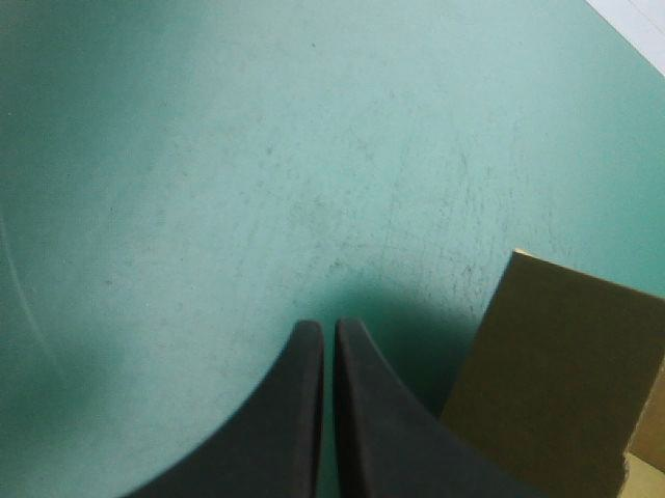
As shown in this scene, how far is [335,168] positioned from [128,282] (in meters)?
0.15

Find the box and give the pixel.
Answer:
(561, 362)

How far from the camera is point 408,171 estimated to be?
1.225 ft

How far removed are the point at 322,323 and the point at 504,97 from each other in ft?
0.91

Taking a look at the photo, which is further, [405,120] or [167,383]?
[405,120]

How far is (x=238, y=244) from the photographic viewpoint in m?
0.29

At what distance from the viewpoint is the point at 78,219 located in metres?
0.25

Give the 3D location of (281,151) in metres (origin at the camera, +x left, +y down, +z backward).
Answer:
(0.029, -0.045, -0.319)

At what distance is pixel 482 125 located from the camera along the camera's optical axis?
0.43m

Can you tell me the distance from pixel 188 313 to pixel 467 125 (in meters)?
0.27

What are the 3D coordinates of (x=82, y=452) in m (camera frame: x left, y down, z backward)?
(0.108, 0.102, -0.229)

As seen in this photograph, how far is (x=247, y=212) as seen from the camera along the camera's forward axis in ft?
0.98

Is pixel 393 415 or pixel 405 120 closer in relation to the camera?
pixel 393 415

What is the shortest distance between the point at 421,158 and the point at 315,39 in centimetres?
11.4

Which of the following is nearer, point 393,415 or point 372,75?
point 393,415

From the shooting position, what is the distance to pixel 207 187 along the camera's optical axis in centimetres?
28.7

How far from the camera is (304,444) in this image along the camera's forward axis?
0.230ft

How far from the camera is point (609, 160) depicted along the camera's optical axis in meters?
0.53
